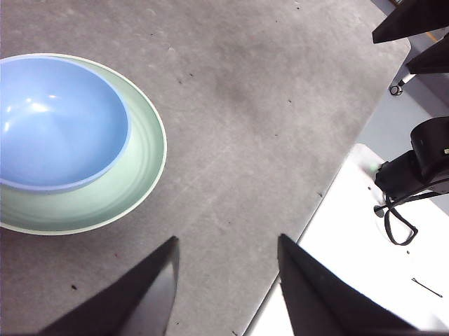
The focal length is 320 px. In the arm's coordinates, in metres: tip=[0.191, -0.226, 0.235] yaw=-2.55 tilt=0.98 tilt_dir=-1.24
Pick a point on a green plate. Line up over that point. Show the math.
Green plate: at (85, 209)
Going straight down, the gripper lands at: (148, 320)
Offset right in the image ≈ -0.074 m
Offset up in the image ≈ 0.087 m
Image right, in the arm's axes = (cos(yaw), sin(yaw)) = (cos(-2.55), sin(-2.55)) = (-0.830, -0.558)
Image up, in the arm's axes = (-sin(yaw), cos(yaw)) = (0.558, -0.830)
Move = offset right × image right + offset up × image up = -0.074 × (-0.830, -0.558) + 0.087 × (0.558, -0.830) = (0.110, -0.031) m
Target = tip + move = (0.191, -0.226) + (0.110, -0.031) = (0.301, -0.257) m
Length of the move = √(0.110² + (-0.031)²) = 0.114 m
Lined up before the move (within 0.02 m)? 0.114 ≥ 0.02, so no
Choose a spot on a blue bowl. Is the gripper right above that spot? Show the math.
Blue bowl: at (66, 124)
Going straight down, the gripper lands at: (148, 320)
Offset right in the image ≈ -0.111 m
Offset up in the image ≈ 0.171 m
Image right, in the arm's axes = (cos(yaw), sin(yaw)) = (cos(-2.55), sin(-2.55)) = (-0.830, -0.558)
Image up, in the arm's axes = (-sin(yaw), cos(yaw)) = (0.558, -0.830)
Move = offset right × image right + offset up × image up = -0.111 × (-0.830, -0.558) + 0.171 × (0.558, -0.830) = (0.188, -0.080) m
Target = tip + move = (0.191, -0.226) + (0.188, -0.080) = (0.379, -0.306) m
Length of the move = √(0.188² + (-0.080)²) = 0.204 m
Lined up (within 0.02 m)? 0.204 ≥ 0.02, so no
